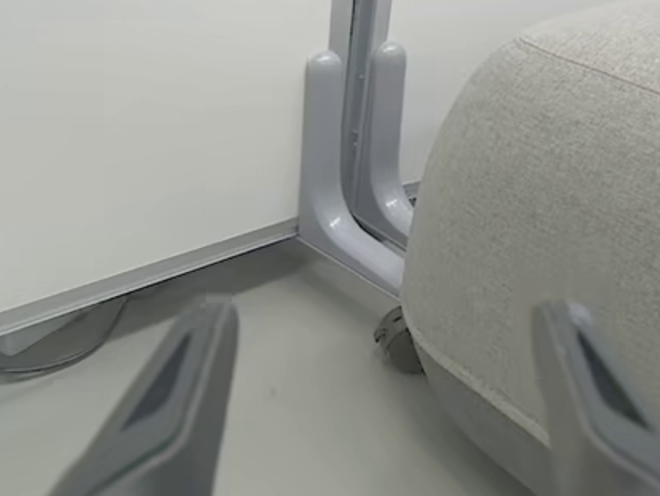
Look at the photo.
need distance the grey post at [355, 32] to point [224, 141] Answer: Somewhere around 16.6 cm.
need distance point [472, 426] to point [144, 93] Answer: Somewhere around 34.8 cm.
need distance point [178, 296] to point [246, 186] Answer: Somewhere around 13.8 cm.
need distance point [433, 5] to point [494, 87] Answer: Somewhere around 33.3 cm.
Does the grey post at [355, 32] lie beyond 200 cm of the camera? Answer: No
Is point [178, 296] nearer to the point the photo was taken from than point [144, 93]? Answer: No
